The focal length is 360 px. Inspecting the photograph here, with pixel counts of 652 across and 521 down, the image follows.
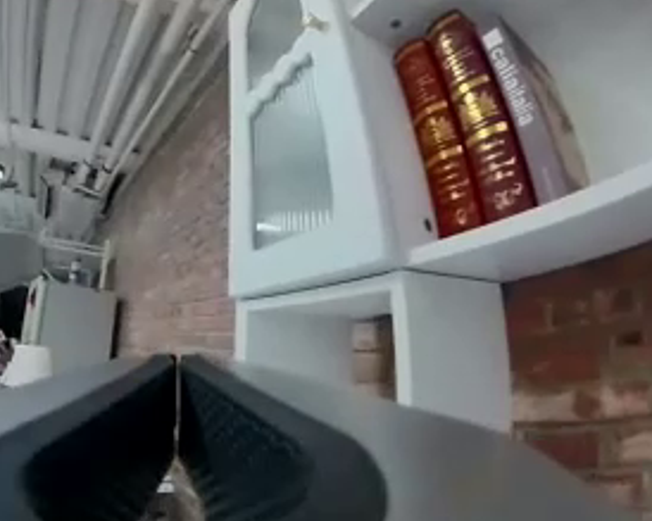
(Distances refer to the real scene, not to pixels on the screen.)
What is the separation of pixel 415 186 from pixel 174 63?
1676 millimetres

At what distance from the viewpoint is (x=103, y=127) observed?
6.134 ft

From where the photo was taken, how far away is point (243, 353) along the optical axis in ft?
1.716

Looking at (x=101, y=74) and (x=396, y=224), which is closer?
(x=396, y=224)

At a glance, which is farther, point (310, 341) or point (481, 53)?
point (310, 341)

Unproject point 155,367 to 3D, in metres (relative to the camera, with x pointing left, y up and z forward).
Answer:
(0.047, -0.033, 0.097)

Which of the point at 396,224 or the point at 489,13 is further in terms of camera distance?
the point at 489,13

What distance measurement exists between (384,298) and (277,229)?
0.160m

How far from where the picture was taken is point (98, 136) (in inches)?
76.85

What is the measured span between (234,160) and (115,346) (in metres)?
2.236

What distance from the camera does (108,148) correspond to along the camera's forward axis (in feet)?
7.432

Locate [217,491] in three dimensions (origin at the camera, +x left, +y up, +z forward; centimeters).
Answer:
(2.5, -6.6, 9.5)

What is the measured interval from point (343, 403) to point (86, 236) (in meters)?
4.745

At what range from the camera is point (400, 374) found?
33.7 centimetres

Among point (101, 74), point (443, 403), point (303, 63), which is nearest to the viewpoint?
point (443, 403)

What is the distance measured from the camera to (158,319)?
1672 millimetres

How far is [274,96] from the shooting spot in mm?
531

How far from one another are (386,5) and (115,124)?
2.291 metres

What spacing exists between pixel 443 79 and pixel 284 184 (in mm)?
237

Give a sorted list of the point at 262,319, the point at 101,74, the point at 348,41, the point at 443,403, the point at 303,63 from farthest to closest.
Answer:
the point at 101,74 > the point at 262,319 > the point at 303,63 > the point at 348,41 > the point at 443,403

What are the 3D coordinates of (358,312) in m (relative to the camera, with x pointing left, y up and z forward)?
(-0.051, -0.082, 0.602)

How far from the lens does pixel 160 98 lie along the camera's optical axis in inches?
67.80

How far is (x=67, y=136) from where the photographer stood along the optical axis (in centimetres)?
247.4
